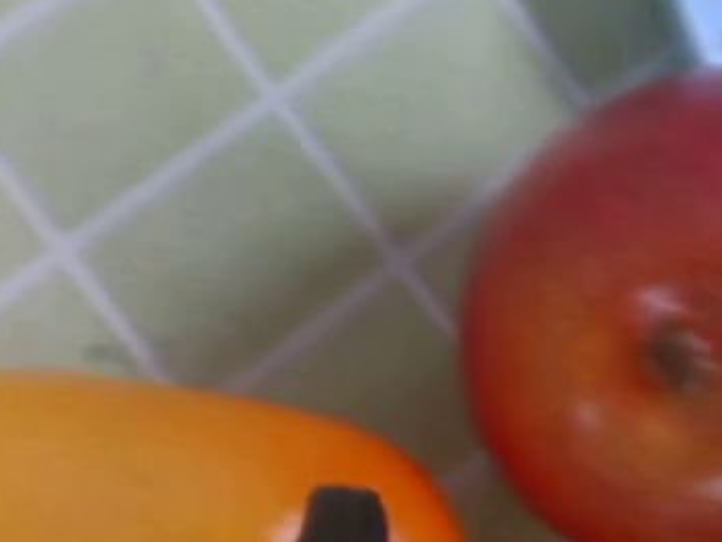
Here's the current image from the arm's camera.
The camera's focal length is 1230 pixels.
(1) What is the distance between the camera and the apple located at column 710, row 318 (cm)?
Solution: approx. 17 cm
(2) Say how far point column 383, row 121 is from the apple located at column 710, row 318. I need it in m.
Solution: approx. 0.08 m
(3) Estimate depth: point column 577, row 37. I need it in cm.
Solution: approx. 25 cm
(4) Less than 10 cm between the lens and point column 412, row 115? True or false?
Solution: false
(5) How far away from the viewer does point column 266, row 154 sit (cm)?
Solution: approx. 23 cm
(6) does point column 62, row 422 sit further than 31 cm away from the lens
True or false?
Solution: false
